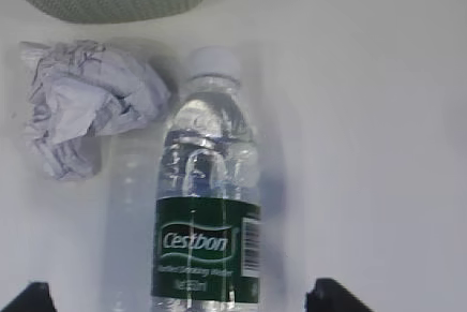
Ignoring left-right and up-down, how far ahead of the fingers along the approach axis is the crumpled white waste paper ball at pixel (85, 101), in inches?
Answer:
7.9 in
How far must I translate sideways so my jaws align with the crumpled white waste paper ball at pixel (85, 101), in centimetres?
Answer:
left 5.0 cm
